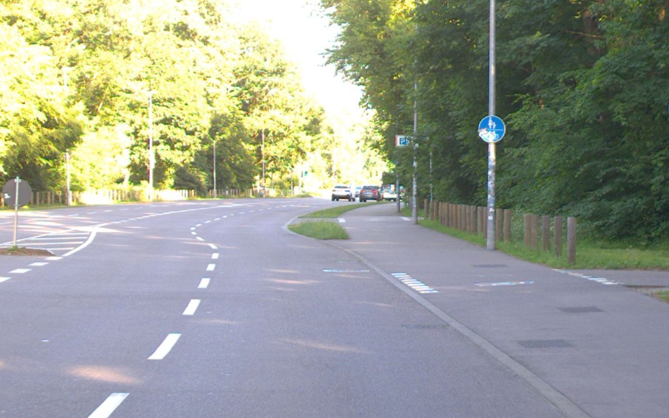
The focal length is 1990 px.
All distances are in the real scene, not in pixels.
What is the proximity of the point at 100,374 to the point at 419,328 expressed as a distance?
21.6 ft

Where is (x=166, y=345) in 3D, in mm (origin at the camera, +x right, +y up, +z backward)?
(-1623, -1319, -19288)

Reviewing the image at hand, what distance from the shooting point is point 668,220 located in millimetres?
43486

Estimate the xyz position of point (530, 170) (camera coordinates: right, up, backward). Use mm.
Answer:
(5356, 1064, -54410)

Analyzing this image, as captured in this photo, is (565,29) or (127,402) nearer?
(127,402)

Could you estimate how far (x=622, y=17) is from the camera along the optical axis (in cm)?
4677

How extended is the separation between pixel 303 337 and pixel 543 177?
35.2 m

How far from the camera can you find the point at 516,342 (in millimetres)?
19991

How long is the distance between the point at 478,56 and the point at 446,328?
3766 centimetres

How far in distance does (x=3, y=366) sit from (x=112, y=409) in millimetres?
3208

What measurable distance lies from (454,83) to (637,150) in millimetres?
16659

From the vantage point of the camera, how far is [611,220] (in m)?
44.1

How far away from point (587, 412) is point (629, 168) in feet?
101

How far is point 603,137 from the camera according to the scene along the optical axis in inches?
1827

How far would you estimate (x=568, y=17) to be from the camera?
52247 millimetres

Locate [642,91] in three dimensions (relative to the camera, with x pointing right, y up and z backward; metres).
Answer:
(6.49, 2.46, -41.82)

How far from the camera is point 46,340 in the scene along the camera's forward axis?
64.2ft

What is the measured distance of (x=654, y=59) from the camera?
138 ft

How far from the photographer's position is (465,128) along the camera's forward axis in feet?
228
